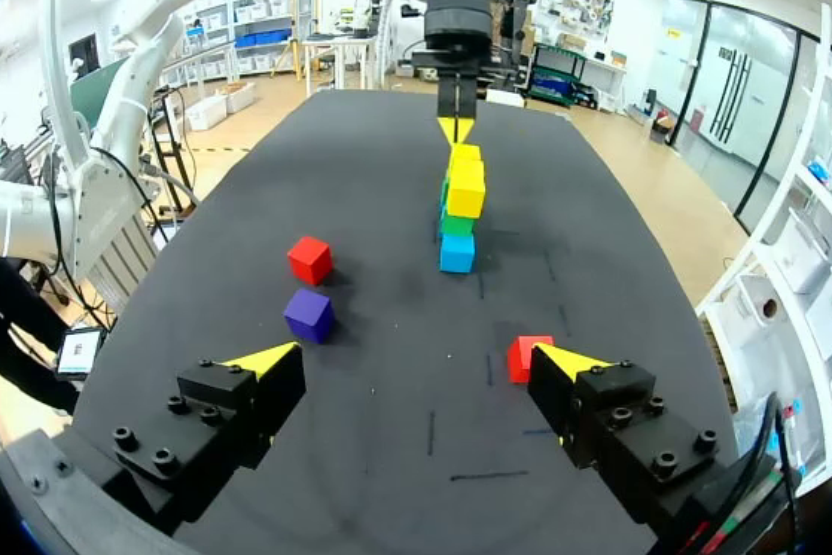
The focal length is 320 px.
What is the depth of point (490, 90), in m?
2.467
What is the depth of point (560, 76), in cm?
352.9
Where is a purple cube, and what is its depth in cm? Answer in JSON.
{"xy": [310, 316], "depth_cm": 22.6}
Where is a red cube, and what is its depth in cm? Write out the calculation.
Position in the image: (310, 256)
Opposite edges: (295, 246), (326, 273)
Apparent size = sqrt((326 - 295)**2 + (273 - 246)**2) = 41 px
Physical size ~ 3.8 cm
Distance = focal length * physical size / apparent size = 320 * 3.8 / 41 = 29.7 cm
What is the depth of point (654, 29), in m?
3.076
